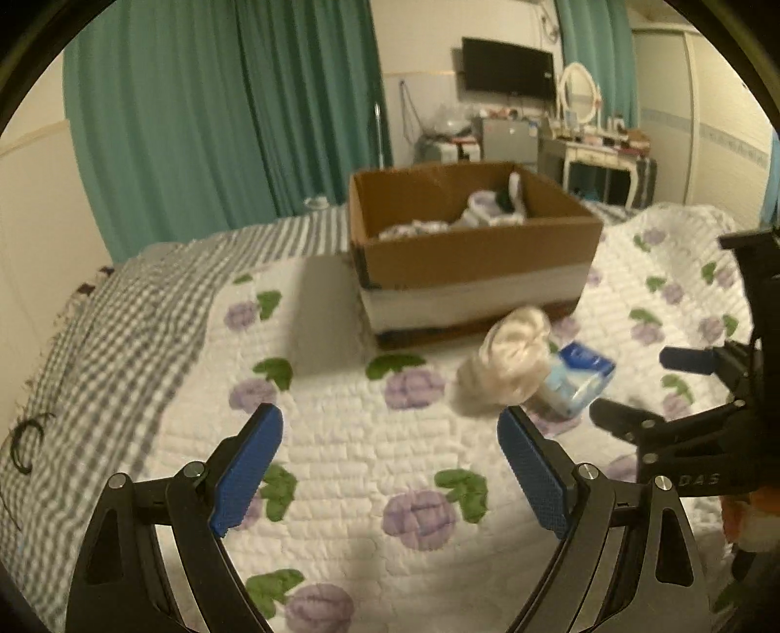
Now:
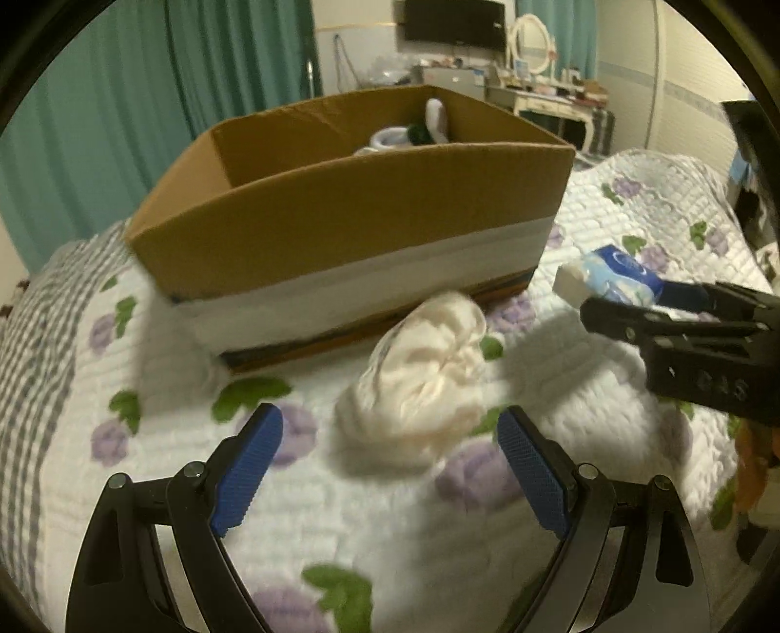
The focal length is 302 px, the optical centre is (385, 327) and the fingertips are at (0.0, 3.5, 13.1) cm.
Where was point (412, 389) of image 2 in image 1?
[510, 354]
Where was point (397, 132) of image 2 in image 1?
[487, 195]
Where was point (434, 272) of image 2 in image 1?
[520, 292]
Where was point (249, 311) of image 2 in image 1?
[416, 302]
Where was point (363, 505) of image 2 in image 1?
[476, 432]
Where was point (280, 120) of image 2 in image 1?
[405, 178]
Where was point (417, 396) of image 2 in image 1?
[513, 357]
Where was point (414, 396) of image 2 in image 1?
[511, 357]
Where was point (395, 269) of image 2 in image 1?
[501, 288]
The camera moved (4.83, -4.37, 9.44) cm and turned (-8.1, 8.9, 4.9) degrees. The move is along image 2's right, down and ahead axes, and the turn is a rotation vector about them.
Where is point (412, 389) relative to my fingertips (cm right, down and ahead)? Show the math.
In image 1: (510, 354)
Lens distortion: small
Corrected for the turn = (510, 354) rotated by (8.1, -8.9, -4.9) degrees = (458, 303)
Parallax in y = 303 - 389 = -86 px
Pixels from centre = 303 - 327 = -24 px
Depth = (focal length × move down - pixels from centre × move ahead) / parallax = (302 × (-4.37) - (-24) × 9.44) / (-86) = (-1319.74 - (-226.56)) / (-86) = -1093.18 / (-86) = 12.7 cm
Right of the camera = (x - centre x) × depth / focal length = (412 - 385) × 12.7 / 302 = 1.1 cm
Down from the camera = (y - centre y) × depth / focal length = (389 - 327) × 12.7 / 302 = 2.6 cm
From the fingertips = (right, down, depth) - fingertips = (1.1, 2.6, 12.7) - (0.0, 3.5, 13.1) = (1.1, -0.9, -0.4) cm
Between the fingers? yes
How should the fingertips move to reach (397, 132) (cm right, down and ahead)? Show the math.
In image 1: (487, 195)
Lens distortion: too large to triangulate
Depth by eye ≈ 23.1 cm
Right of the camera ≈ 1.0 cm
Down from the camera ≈ -17.7 cm
From the fingertips = (right, down, depth) - fingertips = (1.0, -17.7, 23.1) - (0.0, 3.5, 13.1) = (1.0, -21.2, 10.0) cm
Between the fingers? no
